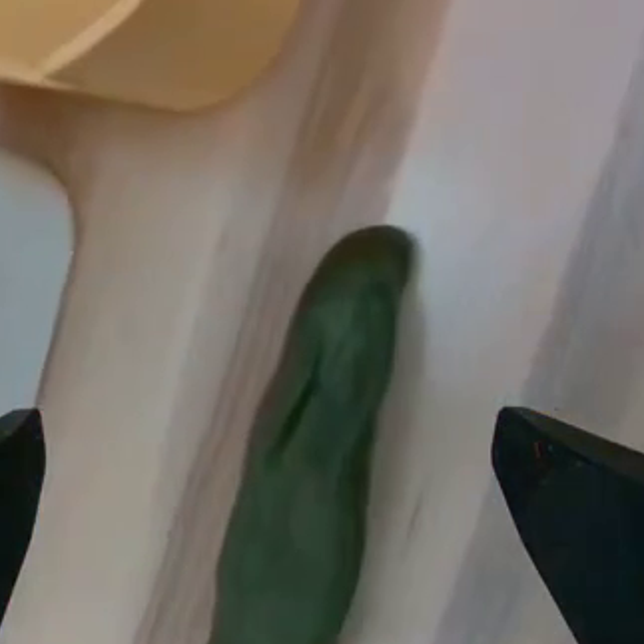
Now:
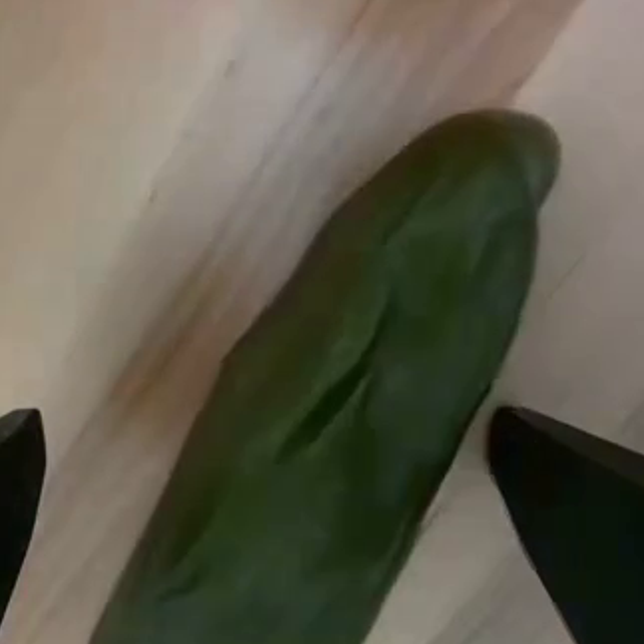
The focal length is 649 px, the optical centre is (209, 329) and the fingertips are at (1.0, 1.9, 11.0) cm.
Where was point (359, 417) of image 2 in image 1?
[313, 427]
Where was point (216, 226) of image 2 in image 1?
[233, 342]
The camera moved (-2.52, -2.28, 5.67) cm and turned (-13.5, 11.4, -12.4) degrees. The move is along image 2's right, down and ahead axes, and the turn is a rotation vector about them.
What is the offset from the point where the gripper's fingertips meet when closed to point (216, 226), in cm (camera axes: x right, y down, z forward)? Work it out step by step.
In image 1: (233, 342)
Lens distortion: small
With the camera's turn undone = (233, 342) rotated by (13.5, -11.4, 12.4) degrees = (116, 177)
Parallax in x = 116 - 216 = -100 px
Pixels from centre = 116 - 209 = -93 px
Depth = (focal length * move right - pixels from centre * move ahead) / parallax = (649 * (-2.52) - (-93) * 5.67) / (-100) = (-1635.48 - (-527.31)) / (-100) = -1108.17 / (-100) = 11.1 cm
Right of the camera = (x - centre x) * depth / focal length = (216 - 209) * 11.1 / 649 = 0.1 cm
Down from the camera = (y - centre y) * depth / focal length = (226 - 329) * 11.1 / 649 = -1.8 cm
From the fingertips = (right, down, depth) - fingertips = (0.1, -1.8, 11.1) - (1.0, 1.9, 11.0) = (-0.9, -3.7, 0.1) cm
Between the fingers? no
